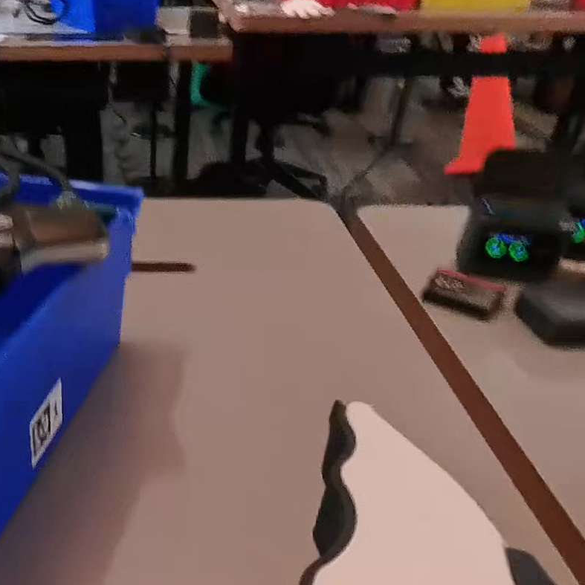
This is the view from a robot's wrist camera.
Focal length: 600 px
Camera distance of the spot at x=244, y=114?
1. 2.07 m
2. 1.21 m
1

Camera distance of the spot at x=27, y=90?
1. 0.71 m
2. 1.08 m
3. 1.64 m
3

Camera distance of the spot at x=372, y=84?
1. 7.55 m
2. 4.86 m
2

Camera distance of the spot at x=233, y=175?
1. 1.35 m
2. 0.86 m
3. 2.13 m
3

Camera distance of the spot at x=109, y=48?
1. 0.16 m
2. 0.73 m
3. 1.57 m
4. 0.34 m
3

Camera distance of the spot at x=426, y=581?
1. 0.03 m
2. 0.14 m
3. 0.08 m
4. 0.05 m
3

